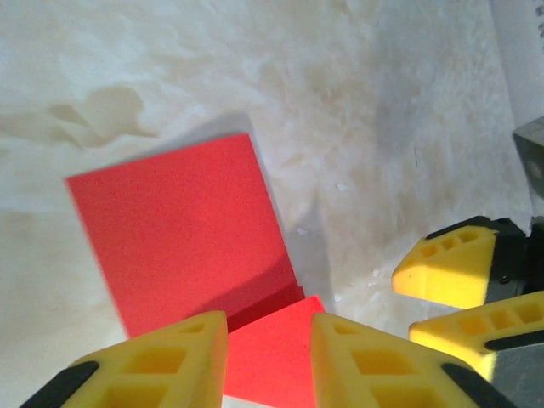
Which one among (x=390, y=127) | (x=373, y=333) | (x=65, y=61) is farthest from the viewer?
(x=390, y=127)

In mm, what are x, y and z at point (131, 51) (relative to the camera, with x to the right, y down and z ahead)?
(-66, -76, 162)

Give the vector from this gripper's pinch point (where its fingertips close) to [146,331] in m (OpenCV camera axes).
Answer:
(-0.055, 0.023, 0.058)

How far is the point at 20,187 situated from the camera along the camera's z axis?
129 mm

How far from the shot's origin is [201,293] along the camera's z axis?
0.556 feet

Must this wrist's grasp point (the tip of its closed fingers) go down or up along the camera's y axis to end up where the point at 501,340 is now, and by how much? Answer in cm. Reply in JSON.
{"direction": "down", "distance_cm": 2.2}

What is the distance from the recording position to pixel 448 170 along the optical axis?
0.355 m

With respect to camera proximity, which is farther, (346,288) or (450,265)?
(346,288)

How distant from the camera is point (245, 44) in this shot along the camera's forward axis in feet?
0.673

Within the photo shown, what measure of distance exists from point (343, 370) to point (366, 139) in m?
0.235

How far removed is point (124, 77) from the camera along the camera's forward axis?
0.519 ft

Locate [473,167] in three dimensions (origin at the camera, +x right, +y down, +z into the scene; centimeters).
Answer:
(24.7, -4.7, 39.5)

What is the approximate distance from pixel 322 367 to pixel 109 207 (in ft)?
0.376

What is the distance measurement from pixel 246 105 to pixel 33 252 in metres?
0.132

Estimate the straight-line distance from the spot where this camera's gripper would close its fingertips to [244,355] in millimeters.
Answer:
95

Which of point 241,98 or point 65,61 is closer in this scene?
point 65,61

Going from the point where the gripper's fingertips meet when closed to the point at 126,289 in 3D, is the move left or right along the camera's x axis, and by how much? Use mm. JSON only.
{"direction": "left", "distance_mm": 63}

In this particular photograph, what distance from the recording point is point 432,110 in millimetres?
347

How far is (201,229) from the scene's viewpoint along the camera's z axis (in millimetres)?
173

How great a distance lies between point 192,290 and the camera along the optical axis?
0.548 feet

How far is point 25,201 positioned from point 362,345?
0.435 feet

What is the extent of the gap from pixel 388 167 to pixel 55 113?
9.55 inches

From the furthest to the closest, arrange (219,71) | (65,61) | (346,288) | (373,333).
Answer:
(346,288), (219,71), (65,61), (373,333)

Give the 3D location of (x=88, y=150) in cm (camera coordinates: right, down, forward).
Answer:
(-7.8, -2.5, 14.5)

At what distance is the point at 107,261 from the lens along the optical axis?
14.5 cm

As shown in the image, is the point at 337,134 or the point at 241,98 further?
the point at 337,134

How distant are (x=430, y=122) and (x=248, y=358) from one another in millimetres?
295
